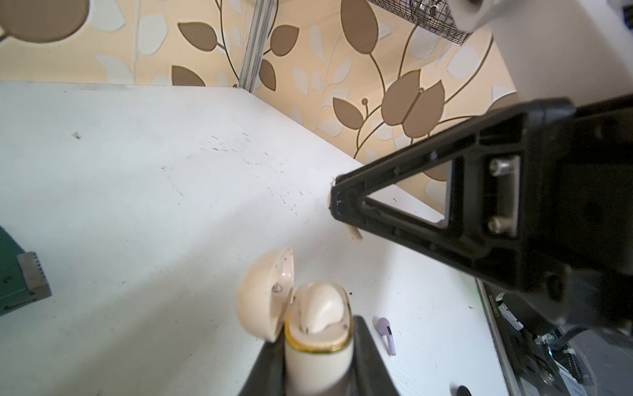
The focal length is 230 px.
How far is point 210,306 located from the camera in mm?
191

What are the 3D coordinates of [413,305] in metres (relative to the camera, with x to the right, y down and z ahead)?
(0.124, 0.128, 0.290)

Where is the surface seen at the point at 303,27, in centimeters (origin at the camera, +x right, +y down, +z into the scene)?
(-3.4, -42.9, 61.8)

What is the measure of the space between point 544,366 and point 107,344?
1.502 ft

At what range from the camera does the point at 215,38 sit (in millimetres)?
556

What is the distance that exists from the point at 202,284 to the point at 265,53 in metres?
0.675

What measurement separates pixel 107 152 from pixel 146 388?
0.823 ft

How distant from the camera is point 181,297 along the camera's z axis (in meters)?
0.188

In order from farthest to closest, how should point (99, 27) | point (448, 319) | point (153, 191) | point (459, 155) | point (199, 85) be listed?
point (199, 85) → point (99, 27) → point (448, 319) → point (153, 191) → point (459, 155)

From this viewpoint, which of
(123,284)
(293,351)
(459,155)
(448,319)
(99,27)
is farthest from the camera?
(99,27)

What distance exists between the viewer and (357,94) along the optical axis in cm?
62.1

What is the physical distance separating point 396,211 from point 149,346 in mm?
182

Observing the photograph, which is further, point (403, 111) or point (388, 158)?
point (403, 111)

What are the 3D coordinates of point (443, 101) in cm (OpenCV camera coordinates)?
(30.7, -21.8, 55.0)

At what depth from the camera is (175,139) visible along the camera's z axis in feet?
1.146

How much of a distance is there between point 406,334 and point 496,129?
235 mm

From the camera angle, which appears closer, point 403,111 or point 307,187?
point 307,187

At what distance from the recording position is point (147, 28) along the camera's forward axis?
424 mm

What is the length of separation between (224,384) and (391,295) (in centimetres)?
20.4

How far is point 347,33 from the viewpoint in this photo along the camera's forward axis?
58.2 cm

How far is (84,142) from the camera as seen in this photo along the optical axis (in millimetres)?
271

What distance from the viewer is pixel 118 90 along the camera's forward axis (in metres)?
0.388

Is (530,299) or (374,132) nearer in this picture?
(530,299)
